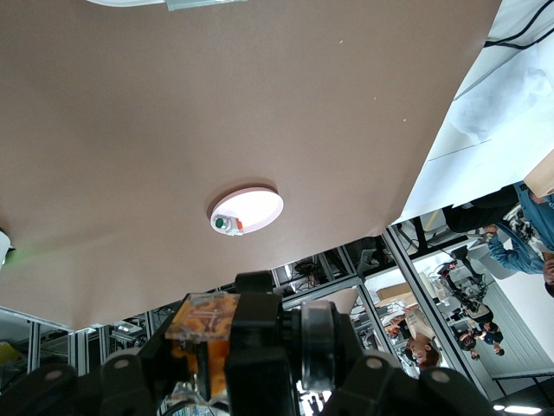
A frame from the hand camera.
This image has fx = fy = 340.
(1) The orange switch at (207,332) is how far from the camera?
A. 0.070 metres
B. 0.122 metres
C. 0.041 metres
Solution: B. 0.122 metres
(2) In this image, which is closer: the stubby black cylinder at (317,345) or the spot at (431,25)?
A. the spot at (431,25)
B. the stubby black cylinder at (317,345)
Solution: B. the stubby black cylinder at (317,345)
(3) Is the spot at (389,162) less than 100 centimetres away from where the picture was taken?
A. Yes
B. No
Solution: A. Yes
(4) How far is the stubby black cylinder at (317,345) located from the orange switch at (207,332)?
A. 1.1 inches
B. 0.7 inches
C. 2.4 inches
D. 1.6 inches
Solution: D. 1.6 inches
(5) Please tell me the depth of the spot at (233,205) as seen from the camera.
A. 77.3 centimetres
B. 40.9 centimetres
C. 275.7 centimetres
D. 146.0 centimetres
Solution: A. 77.3 centimetres
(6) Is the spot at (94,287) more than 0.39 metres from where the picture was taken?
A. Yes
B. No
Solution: A. Yes
